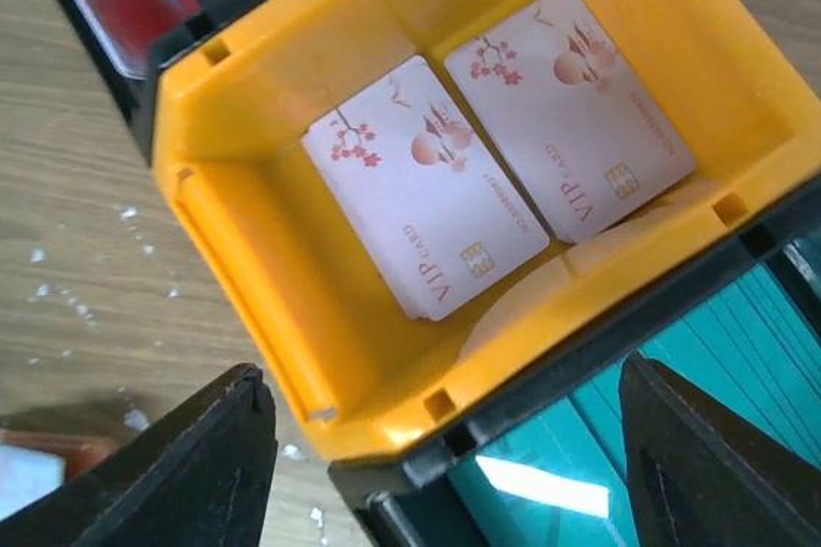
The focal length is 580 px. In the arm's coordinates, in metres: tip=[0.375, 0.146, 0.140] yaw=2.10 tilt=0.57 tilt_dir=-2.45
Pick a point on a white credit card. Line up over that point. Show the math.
White credit card: pixel (437, 214)
Going straight down, the gripper lands at: (469, 345)
Error right in the image ≈ -0.017 m
Error up in the image ≈ 0.039 m
Image right, in the arm's axes = (cos(yaw), sin(yaw)) = (cos(2.10), sin(2.10)) = (-0.505, 0.863)
Image up, in the arm's axes = (-sin(yaw), cos(yaw)) = (-0.863, -0.505)
Move = error right · image right + error up · image up = -0.017 · (-0.505, 0.863) + 0.039 · (-0.863, -0.505) = (-0.025, -0.034) m
Goal = tip + move = (0.375, 0.146) + (-0.025, -0.034) = (0.350, 0.112) m
Distance to move = √((-0.025)² + (-0.034)²) = 0.042 m
Already lined up (within 0.02 m)? 0.042 ≥ 0.02, so no
